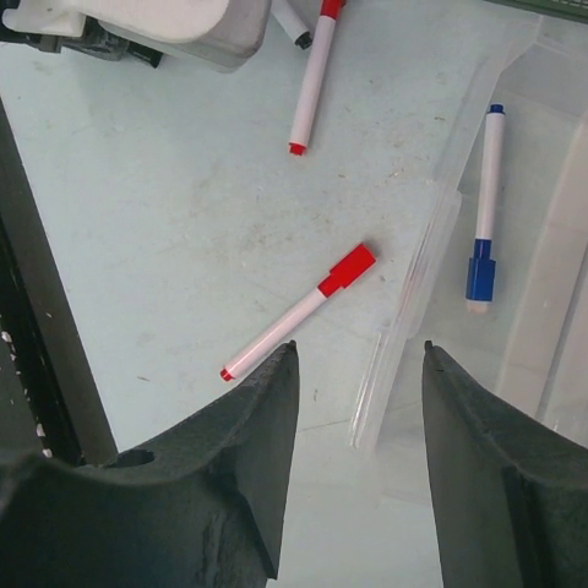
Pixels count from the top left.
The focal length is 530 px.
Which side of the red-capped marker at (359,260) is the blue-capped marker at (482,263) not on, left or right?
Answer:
left
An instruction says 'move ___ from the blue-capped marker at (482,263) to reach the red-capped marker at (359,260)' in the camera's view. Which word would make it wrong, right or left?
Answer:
right
